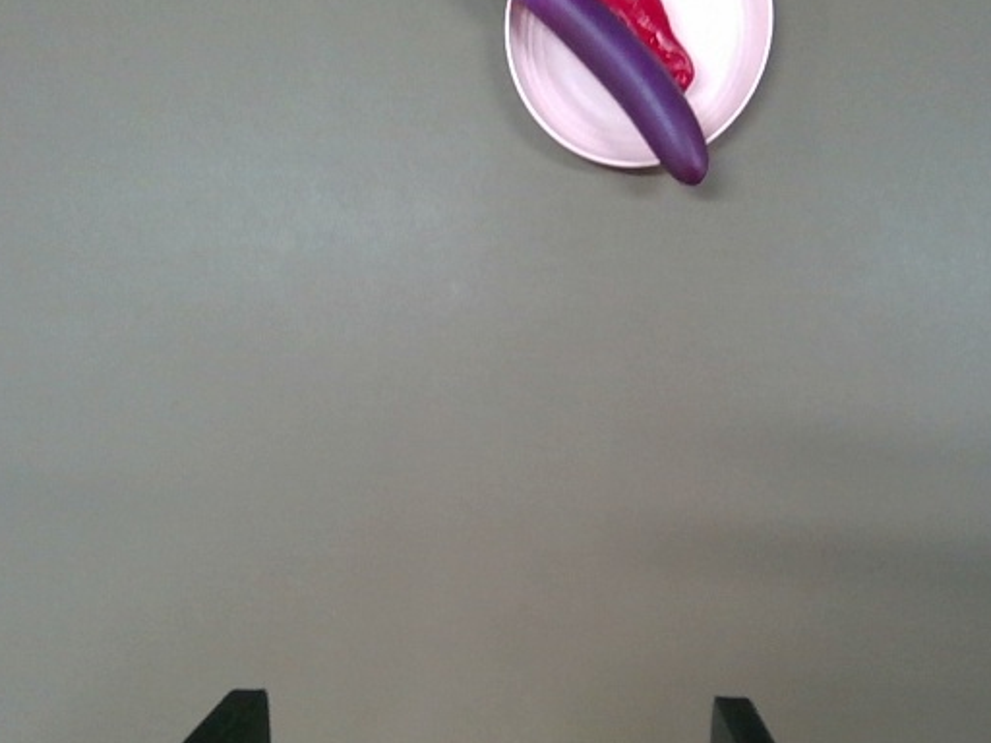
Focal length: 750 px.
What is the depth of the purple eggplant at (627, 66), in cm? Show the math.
Physical size ≈ 3.7 cm
Endpoints: (605, 86), (646, 51)
Size in pixels = √((646 − 605)² + (86 − 51)²) = 54 px
Distance = focal length × physical size / size in pixels = 750 × 3.7 / 54 = 51.4 cm
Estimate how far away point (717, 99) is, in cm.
57.0
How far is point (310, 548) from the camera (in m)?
0.681
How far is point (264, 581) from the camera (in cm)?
69.1
